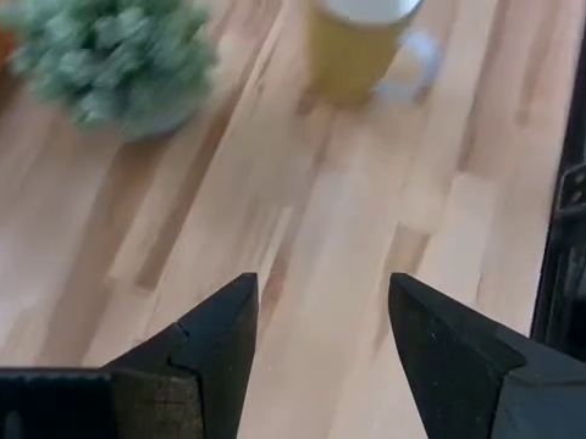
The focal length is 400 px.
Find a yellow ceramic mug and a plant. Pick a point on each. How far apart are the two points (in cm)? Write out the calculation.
Yellow ceramic mug: at (359, 32), depth ≈ 28.5 cm
Plant: at (112, 56), depth ≈ 27.0 cm
Difference across the image ≈ 17.4 cm
Depth difference = 28.5 − 27.0 = 1.5 cm
Straight-line distance = √(difference across the image² + depth difference²) = √(17.4² + 1.5²) = 17.5 cm
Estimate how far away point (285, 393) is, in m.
0.319
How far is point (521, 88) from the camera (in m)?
0.403
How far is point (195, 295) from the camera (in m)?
0.339
